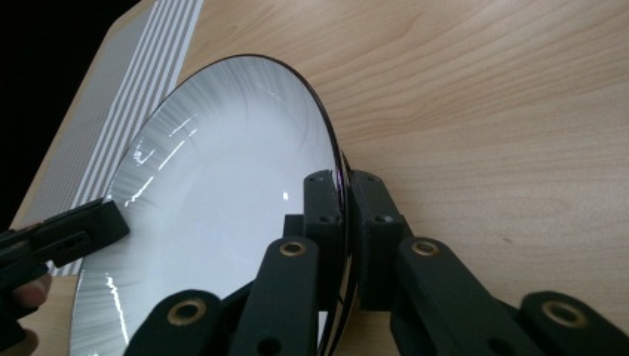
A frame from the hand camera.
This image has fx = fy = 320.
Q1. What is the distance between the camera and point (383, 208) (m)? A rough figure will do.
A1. 0.08

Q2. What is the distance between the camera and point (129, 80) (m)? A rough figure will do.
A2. 0.44

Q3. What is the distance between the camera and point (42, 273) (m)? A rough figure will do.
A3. 0.17

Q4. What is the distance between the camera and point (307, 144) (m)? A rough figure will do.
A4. 0.15

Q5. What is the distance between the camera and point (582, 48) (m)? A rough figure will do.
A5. 0.14

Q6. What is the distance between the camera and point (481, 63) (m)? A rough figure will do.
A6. 0.16

